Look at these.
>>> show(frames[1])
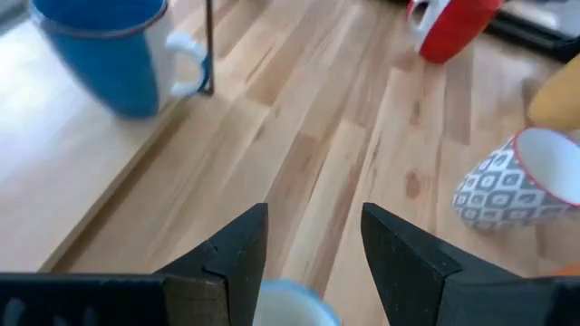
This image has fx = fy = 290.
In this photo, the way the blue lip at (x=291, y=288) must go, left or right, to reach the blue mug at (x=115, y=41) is left.
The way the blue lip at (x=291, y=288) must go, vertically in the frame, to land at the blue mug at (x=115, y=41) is up.
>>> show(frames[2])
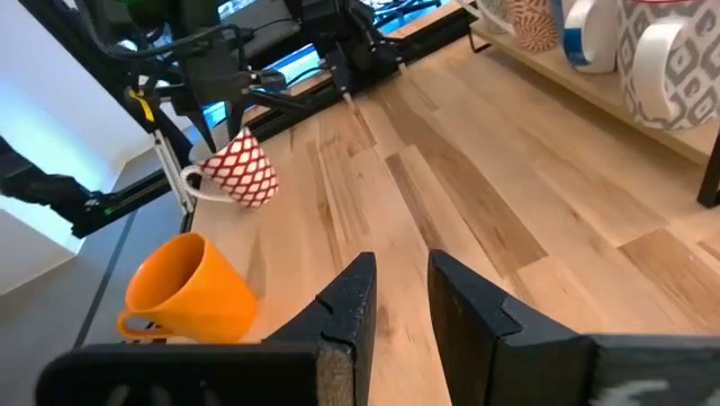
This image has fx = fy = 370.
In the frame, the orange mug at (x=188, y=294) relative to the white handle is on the left.
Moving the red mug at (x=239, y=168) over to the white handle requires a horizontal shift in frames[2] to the right.
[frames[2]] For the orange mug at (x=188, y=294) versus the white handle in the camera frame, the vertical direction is down.
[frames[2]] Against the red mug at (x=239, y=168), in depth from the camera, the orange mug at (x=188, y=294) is closer.
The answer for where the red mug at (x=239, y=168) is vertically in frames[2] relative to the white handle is down.
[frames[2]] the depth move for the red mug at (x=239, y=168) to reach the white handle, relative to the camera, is closer
